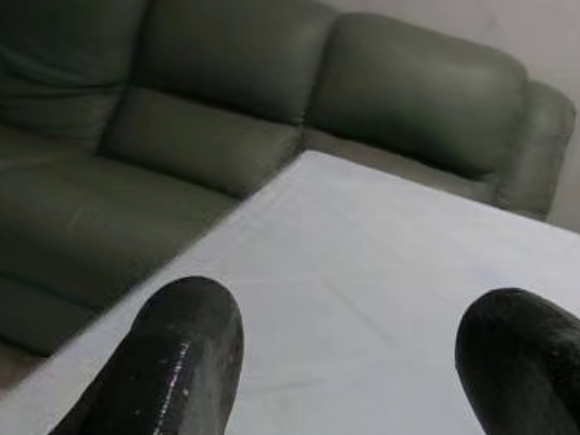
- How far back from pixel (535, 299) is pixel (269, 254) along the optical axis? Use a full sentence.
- Behind pixel (535, 299), at a greater camera distance, sits pixel (269, 254), by 15.8 in.
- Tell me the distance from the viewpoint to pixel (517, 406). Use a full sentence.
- The distance between the camera and pixel (517, 406) comes out to 3.2 in.
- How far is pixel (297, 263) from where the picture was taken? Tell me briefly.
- The camera is separated from pixel (297, 263) by 19.4 in.
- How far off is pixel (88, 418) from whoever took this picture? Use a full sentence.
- From where the picture was taken, pixel (88, 418) is about 2.5 in away.
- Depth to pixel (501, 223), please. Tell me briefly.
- In camera coordinates, pixel (501, 223) has a depth of 32.6 in.
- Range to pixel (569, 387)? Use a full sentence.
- In this image, the depth of pixel (569, 387) is roughly 2.7 in.
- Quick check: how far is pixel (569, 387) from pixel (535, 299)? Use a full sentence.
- A straight line from pixel (569, 387) to pixel (535, 299) would be 1.0 in long.
